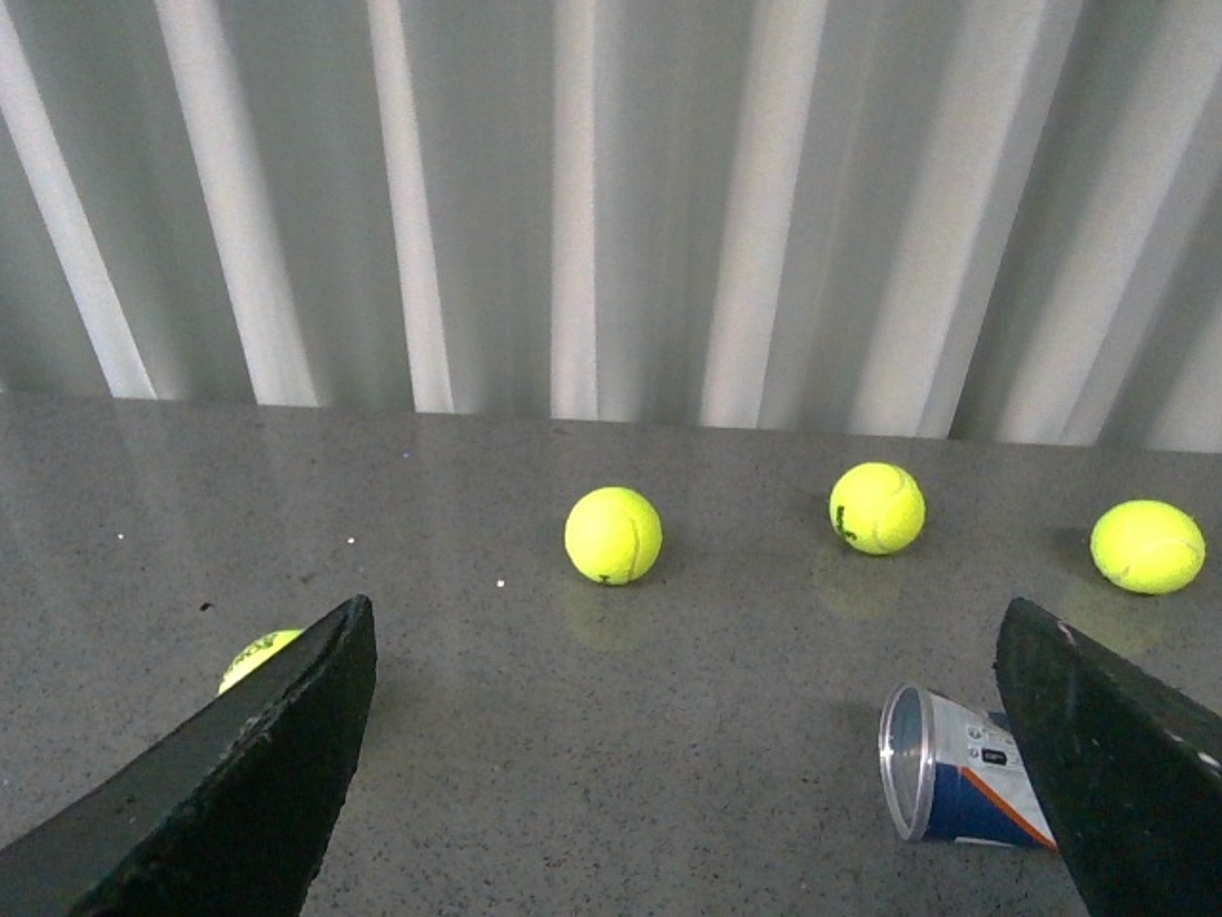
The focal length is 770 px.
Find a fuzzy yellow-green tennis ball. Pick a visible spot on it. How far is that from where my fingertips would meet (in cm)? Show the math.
Where the fingertips would meet: pixel (677, 630), depth ~ 10.2 cm
Fuzzy yellow-green tennis ball: pixel (1148, 545), depth ~ 53.1 cm
Ahead = object depth - fingertip depth = 53.1 - 10.2 = 42.9 cm
Right of the fingertips ~ 37.0 cm
Down from the fingertips ~ 3.2 cm
Straight-line distance = sqrt(ahead**2 + right**2 + down**2) = sqrt(42.9**2 + 37.0**2 + 3.2**2) = 56.7 cm
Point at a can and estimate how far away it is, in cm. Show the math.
Position in the image: (957, 784)
Opposite edges: (963, 841), (972, 711)
Apparent size = sqrt((972 - 963)**2 + (841 - 711)**2) = 130 px
Actual size ~ 5.9 cm
Distance = focal length * actual size / apparent size = 770 * 5.9 / 130 = 34.9 cm
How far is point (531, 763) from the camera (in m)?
0.41
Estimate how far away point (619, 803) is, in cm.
39.1
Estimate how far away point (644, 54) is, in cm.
57.7
